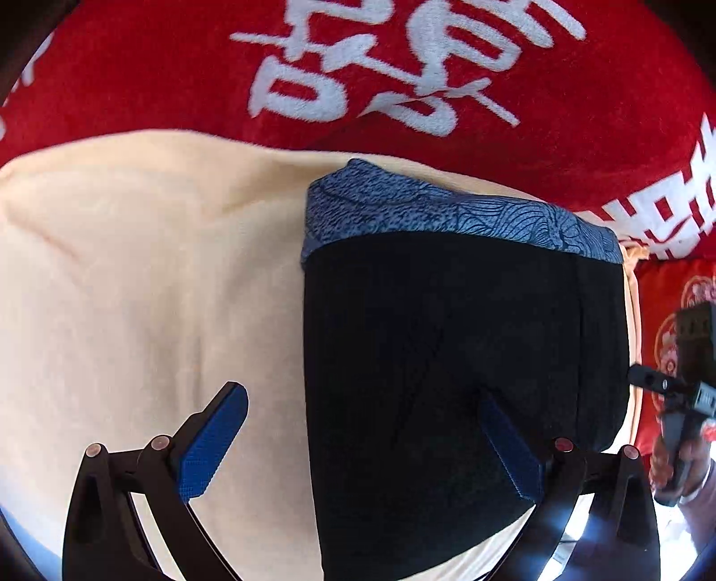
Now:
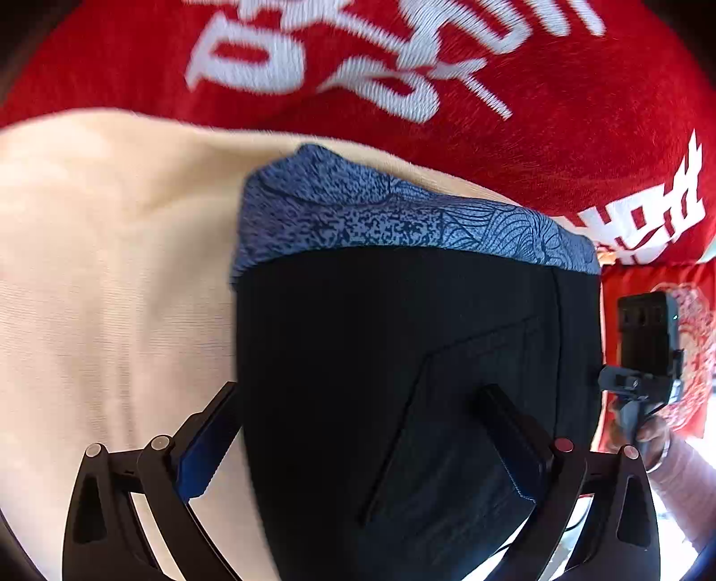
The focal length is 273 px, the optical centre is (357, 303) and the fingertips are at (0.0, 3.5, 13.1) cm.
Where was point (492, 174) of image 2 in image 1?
[513, 175]
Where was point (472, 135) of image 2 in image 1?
[488, 142]
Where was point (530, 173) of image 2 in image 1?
[546, 171]
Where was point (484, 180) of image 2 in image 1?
[509, 181]
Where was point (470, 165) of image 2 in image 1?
[492, 168]
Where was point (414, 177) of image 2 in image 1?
[442, 181]
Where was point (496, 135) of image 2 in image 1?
[509, 140]
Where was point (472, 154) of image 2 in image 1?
[492, 159]
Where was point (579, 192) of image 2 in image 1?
[597, 186]
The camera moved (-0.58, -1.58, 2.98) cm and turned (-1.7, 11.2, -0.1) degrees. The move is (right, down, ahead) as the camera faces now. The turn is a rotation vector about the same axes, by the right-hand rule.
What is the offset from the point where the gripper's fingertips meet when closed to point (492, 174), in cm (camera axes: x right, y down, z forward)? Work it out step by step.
Same point in image 1: (513, 175)
Lens distortion: too large to triangulate
Depth ≈ 14.8 cm
Right of the camera ≈ 8.9 cm
Down from the camera ≈ -8.5 cm
Offset = (right, down, depth) - fingertips = (8.9, -8.5, 14.8) - (0.0, 3.5, 13.1) = (8.9, -12.0, 1.7) cm
Between the fingers? no
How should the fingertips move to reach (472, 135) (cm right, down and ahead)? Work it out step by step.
Same point in image 1: (488, 142)
Lens distortion: too large to triangulate
Depth ≈ 11.5 cm
Right of the camera ≈ 6.1 cm
Down from the camera ≈ -9.0 cm
Offset = (right, down, depth) - fingertips = (6.1, -9.0, 11.5) - (0.0, 3.5, 13.1) = (6.1, -12.5, -1.6) cm
Between the fingers? no
